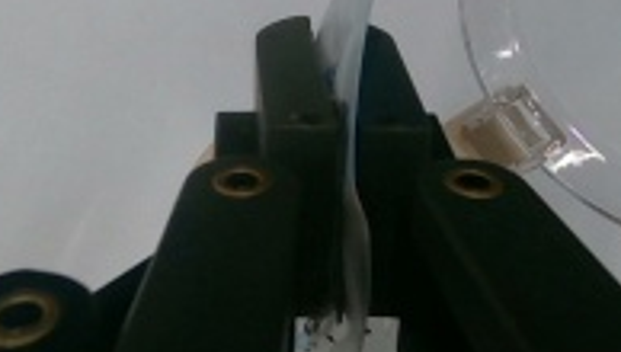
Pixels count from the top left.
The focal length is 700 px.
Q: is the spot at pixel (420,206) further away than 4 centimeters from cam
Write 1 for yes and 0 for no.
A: 1
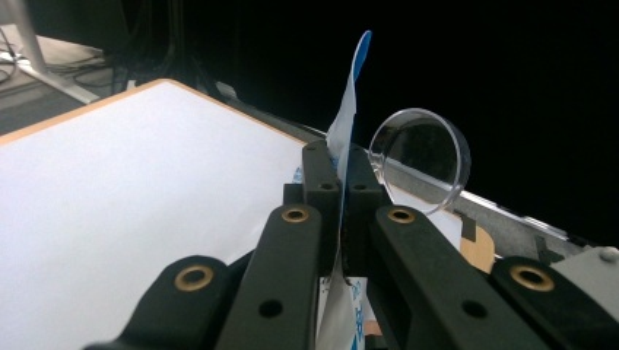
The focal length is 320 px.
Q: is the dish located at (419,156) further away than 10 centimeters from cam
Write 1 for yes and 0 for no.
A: 1
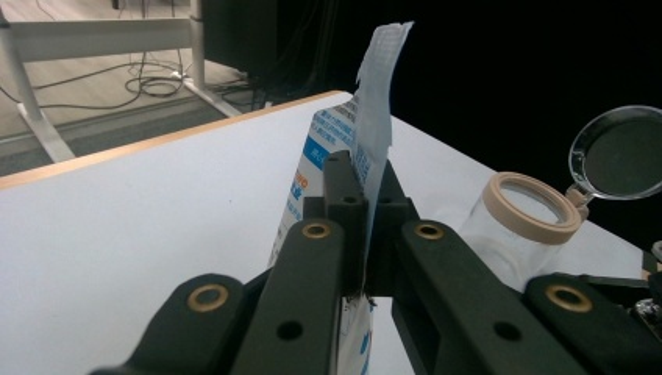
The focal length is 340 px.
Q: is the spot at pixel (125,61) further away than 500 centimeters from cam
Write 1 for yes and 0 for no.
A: 0
